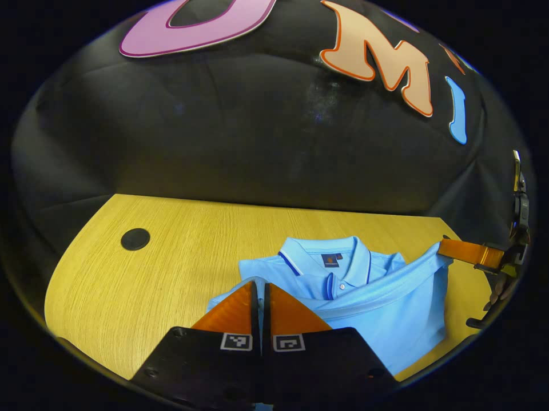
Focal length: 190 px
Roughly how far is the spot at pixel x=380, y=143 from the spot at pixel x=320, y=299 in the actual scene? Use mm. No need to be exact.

332

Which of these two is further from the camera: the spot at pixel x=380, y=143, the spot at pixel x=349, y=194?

spot at pixel x=349, y=194

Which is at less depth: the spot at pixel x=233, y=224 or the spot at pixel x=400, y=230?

spot at pixel x=233, y=224

